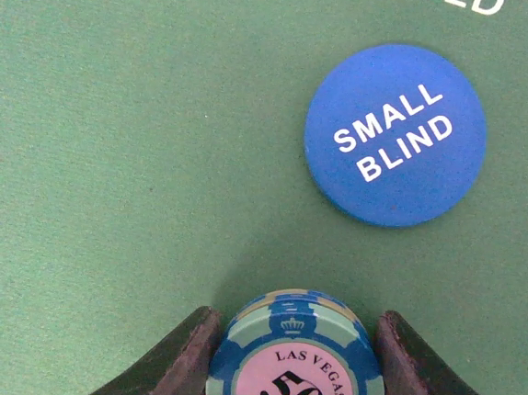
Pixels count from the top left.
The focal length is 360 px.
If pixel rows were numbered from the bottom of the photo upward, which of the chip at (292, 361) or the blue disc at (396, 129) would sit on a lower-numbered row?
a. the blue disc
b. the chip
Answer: b. the chip
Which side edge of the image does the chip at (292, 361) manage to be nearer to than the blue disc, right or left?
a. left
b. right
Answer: a. left
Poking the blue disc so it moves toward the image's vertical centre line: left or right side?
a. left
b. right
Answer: b. right
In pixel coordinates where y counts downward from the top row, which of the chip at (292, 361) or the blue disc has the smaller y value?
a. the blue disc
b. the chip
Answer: a. the blue disc
